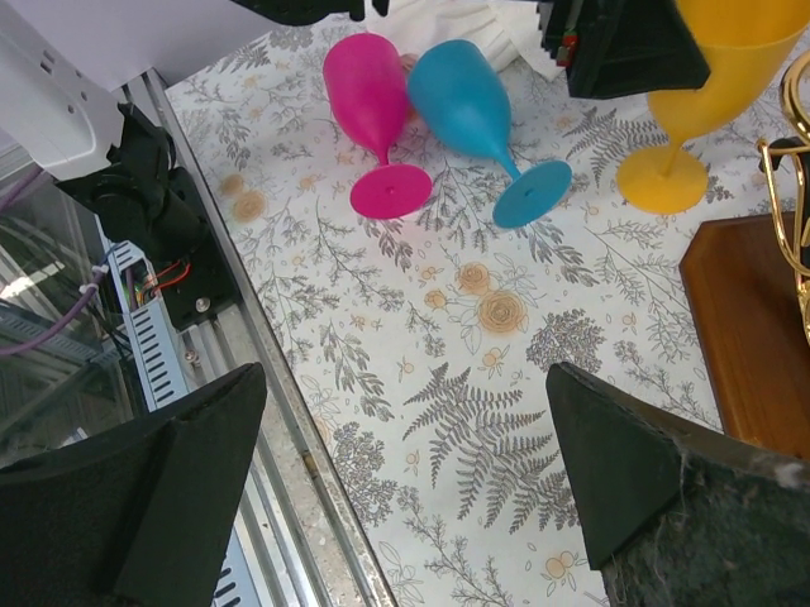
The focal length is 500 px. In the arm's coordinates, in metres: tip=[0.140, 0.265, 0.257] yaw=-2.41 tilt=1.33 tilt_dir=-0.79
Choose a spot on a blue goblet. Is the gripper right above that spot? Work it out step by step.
Blue goblet: pixel (457, 91)
Spot straight below the gripper: (479, 476)
Offset right in the picture ≈ 0.005 m (as if seen from straight overhead; perspective puts the point's pixel left of the landing spot)
Offset up in the picture ≈ 0.315 m
Picture right, in the arm's axes = (cos(yaw), sin(yaw)) = (cos(-2.41), sin(-2.41)) = (-0.744, -0.668)
Picture up, in the arm's axes = (-sin(yaw), cos(yaw)) = (0.668, -0.744)
Move = offset right × picture right + offset up × picture up = 0.005 × (-0.744, -0.668) + 0.315 × (0.668, -0.744) = (0.207, -0.238) m
Goal = tip + move = (0.140, 0.265) + (0.207, -0.238) = (0.347, 0.027) m
Length of the move = √(0.207² + (-0.238)²) = 0.315 m
Lined up (within 0.02 m)? 0.315 ≥ 0.02, so no
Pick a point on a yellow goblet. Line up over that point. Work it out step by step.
Yellow goblet: pixel (722, 24)
Spot straight below the gripper: (479, 476)
Offset right in the picture ≈ 0.184 m
Offset up in the picture ≈ 0.259 m
Picture right, in the arm's axes = (cos(yaw), sin(yaw)) = (cos(-2.41), sin(-2.41)) = (-0.744, -0.668)
Picture up, in the arm's axes = (-sin(yaw), cos(yaw)) = (0.668, -0.744)
Move = offset right × picture right + offset up × picture up = 0.184 × (-0.744, -0.668) + 0.259 × (0.668, -0.744) = (0.036, -0.316) m
Goal = tip + move = (0.140, 0.265) + (0.036, -0.316) = (0.176, -0.051) m
Length of the move = √(0.036² + (-0.316)²) = 0.318 m
Lined up before the move (within 0.02 m)? 0.318 ≥ 0.02, so no
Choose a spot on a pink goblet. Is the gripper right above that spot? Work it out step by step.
Pink goblet: pixel (363, 75)
Spot straight below the gripper: (479, 476)
Offset right in the picture ≈ -0.081 m
Offset up in the picture ≈ 0.351 m
Picture right, in the arm's axes = (cos(yaw), sin(yaw)) = (cos(-2.41), sin(-2.41)) = (-0.744, -0.668)
Picture up, in the arm's axes = (-sin(yaw), cos(yaw)) = (0.668, -0.744)
Move = offset right × picture right + offset up × picture up = -0.081 × (-0.744, -0.668) + 0.351 × (0.668, -0.744) = (0.295, -0.207) m
Goal = tip + move = (0.140, 0.265) + (0.295, -0.207) = (0.435, 0.058) m
Length of the move = √(0.295² + (-0.207)²) = 0.360 m
Lined up (within 0.02 m)? 0.360 ≥ 0.02, so no
